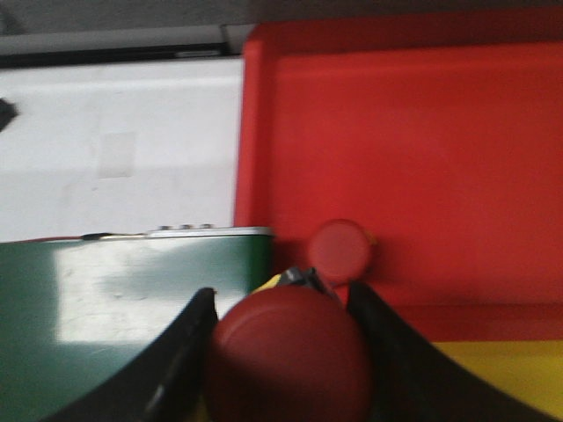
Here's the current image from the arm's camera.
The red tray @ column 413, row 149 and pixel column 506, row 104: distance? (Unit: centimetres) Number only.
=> 8.1
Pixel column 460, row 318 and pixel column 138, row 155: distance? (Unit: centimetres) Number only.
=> 27.9
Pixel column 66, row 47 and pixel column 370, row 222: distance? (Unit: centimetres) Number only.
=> 31.3
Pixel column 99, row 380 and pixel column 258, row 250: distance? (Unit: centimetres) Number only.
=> 12.0
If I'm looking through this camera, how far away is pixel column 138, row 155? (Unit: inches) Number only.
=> 14.6
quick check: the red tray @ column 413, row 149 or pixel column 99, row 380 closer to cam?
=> pixel column 99, row 380
